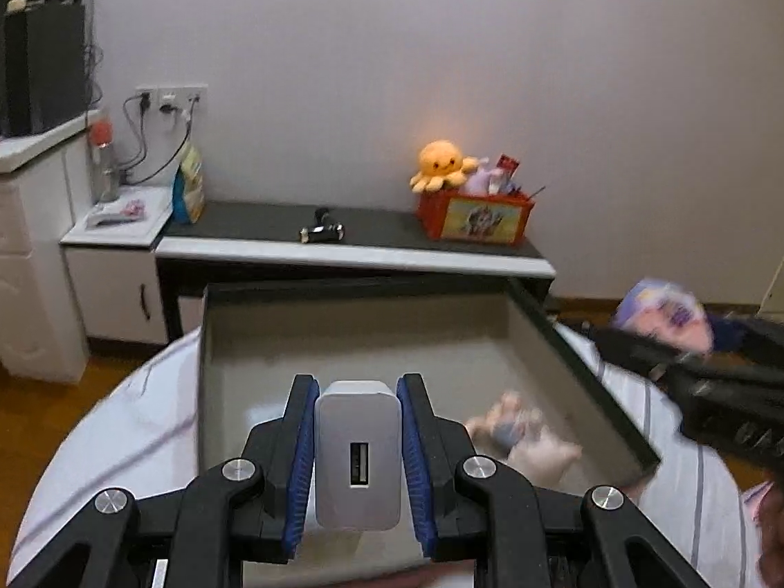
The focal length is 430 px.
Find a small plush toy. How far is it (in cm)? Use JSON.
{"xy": [441, 164], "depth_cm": 119.6}
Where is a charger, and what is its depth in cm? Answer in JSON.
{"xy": [357, 420], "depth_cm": 10.3}
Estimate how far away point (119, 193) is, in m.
1.214
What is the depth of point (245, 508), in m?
0.069
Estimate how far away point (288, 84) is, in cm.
119.9
